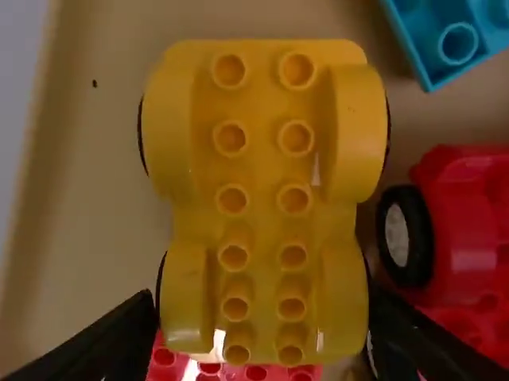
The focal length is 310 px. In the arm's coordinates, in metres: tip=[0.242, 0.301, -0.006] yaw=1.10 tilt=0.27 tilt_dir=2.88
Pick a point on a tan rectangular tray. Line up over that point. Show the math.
Tan rectangular tray: at (91, 229)
Spot straight below the gripper: (262, 305)
Offset right in the image ~ -0.063 m
Offset up in the image ~ 0.018 m
Image right, in the arm's axes = (cos(yaw), sin(yaw)) = (cos(1.10), sin(1.10)) = (0.454, 0.891)
Image up, in the arm's axes = (-sin(yaw), cos(yaw)) = (-0.891, 0.454)
Move = offset right * image right + offset up * image up = -0.063 * (0.454, 0.891) + 0.018 * (-0.891, 0.454) = (-0.045, -0.048) m
New position = tip + move = (0.242, 0.301) + (-0.045, -0.048) = (0.197, 0.253) m
Distance to move = sqrt((-0.045)**2 + (-0.048)**2) = 0.066 m
Already lined up (within 0.02 m)? 0.066 >= 0.02, so no
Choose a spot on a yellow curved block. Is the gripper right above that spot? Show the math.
Yellow curved block: at (264, 132)
Spot straight below the gripper: (262, 305)
Offset right in the image ~ 0.001 m
Offset up in the image ~ 0.052 m
Image right, in the arm's axes = (cos(yaw), sin(yaw)) = (cos(1.10), sin(1.10)) = (0.454, 0.891)
Image up, in the arm's axes = (-sin(yaw), cos(yaw)) = (-0.891, 0.454)
Move = offset right * image right + offset up * image up = 0.001 * (0.454, 0.891) + 0.052 * (-0.891, 0.454) = (-0.046, 0.024) m
New position = tip + move = (0.242, 0.301) + (-0.046, 0.024) = (0.196, 0.325) m
Distance to move = sqrt((-0.046)**2 + 0.024**2) = 0.052 m
Lined up (within 0.02 m)? 0.052 >= 0.02, so no
